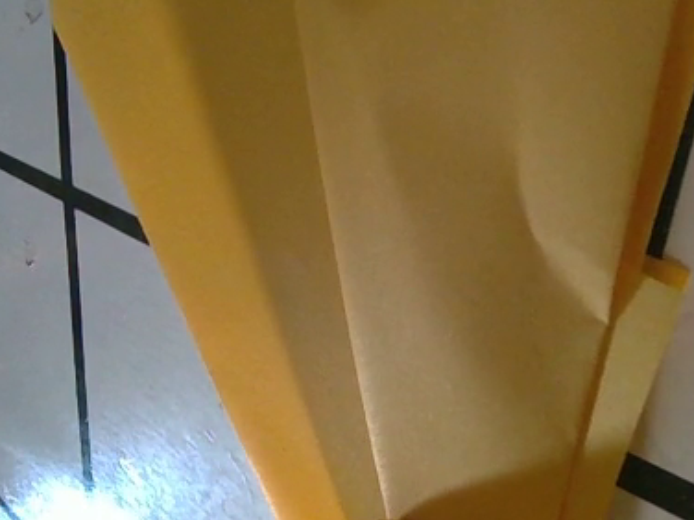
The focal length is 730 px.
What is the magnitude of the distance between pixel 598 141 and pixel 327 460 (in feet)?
0.181

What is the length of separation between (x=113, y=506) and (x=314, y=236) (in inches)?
3.62

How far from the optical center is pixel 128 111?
0.107 meters

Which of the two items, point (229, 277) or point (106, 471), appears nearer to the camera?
point (229, 277)

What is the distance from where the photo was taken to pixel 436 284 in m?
0.074

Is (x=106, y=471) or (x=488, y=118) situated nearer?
(x=488, y=118)

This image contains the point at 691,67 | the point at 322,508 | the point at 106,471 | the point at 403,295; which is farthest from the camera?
the point at 106,471

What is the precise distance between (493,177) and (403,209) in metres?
0.011

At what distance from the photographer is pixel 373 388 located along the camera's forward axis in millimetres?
84

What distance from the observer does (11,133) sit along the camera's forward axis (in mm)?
140

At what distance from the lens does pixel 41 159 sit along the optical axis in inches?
5.29

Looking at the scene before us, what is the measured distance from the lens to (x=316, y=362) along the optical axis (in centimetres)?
9.1

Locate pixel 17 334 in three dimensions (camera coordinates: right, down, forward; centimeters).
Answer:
(-7.2, 1.7, 16.1)

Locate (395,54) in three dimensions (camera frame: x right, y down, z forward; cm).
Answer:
(0.5, -1.9, 7.0)

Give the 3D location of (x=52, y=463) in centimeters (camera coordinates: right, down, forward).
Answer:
(-6.7, 4.6, 16.4)

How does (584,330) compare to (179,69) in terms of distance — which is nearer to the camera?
(584,330)

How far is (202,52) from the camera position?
92 millimetres

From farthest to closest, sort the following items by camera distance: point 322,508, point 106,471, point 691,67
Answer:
point 106,471
point 322,508
point 691,67

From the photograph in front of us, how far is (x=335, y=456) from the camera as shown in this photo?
94 mm

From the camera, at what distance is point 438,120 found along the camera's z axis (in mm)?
69

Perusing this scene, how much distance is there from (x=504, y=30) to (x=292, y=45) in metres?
0.027
